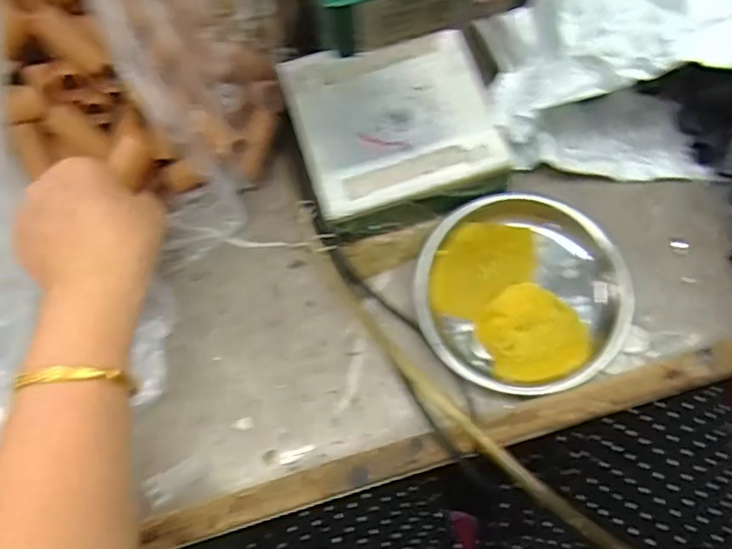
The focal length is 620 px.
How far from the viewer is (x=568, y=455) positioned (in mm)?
495

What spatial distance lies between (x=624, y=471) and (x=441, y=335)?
0.185 meters

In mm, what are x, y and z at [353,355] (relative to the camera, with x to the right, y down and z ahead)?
(-8, 53, 408)

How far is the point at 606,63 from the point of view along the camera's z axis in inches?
14.30

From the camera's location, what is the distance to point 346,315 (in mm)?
417

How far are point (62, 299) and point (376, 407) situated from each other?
0.194m

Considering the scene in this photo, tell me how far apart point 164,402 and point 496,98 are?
11.42 inches

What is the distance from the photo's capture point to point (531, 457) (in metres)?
0.544

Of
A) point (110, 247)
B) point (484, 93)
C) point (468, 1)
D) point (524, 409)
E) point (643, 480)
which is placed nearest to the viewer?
point (468, 1)

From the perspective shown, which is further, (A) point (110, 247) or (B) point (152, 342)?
(B) point (152, 342)

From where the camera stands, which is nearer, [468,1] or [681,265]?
[468,1]

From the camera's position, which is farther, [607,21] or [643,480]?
[643,480]

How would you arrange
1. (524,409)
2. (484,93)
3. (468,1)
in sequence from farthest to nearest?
(484,93), (524,409), (468,1)

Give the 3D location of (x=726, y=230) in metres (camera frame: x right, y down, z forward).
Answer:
(0.246, -0.030, 0.426)

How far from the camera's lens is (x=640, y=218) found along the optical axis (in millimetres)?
425

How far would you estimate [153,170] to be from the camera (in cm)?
42.5

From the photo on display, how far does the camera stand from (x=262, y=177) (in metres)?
0.443

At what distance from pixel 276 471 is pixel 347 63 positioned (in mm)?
272

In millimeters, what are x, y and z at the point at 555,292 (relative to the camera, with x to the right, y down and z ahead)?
(127, 12, 418)

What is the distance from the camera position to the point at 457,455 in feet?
1.186

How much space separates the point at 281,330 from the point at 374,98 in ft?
0.546

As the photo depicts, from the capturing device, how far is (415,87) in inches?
16.28

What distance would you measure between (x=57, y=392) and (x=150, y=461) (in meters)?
0.114
